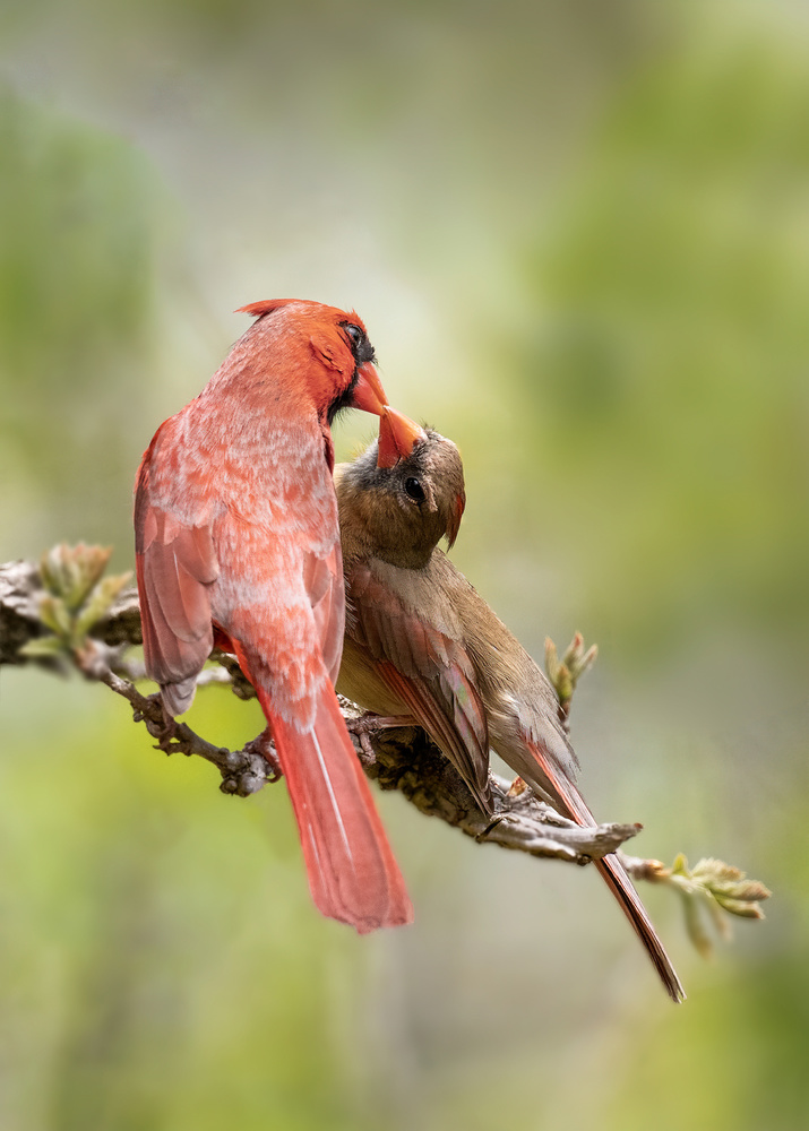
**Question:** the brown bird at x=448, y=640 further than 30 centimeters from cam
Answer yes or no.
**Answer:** Yes.

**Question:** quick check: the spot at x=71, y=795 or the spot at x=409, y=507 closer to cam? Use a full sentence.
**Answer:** In the comparison between the spot at x=71, y=795 and the spot at x=409, y=507, the closer to the camera is the spot at x=409, y=507.

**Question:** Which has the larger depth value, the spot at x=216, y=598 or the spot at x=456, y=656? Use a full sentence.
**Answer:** Comparing the spot at x=216, y=598 with the spot at x=456, y=656, the object at greater depth is the spot at x=456, y=656.

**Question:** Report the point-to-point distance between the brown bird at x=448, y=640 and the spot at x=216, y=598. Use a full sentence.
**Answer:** The vector from the brown bird at x=448, y=640 to the spot at x=216, y=598 has a length of 9.9 centimeters.

